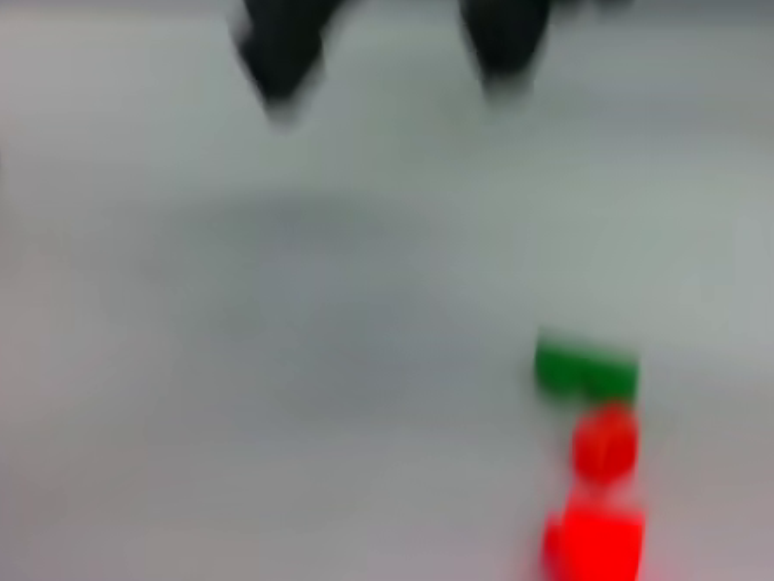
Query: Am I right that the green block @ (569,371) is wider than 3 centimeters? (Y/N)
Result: N.
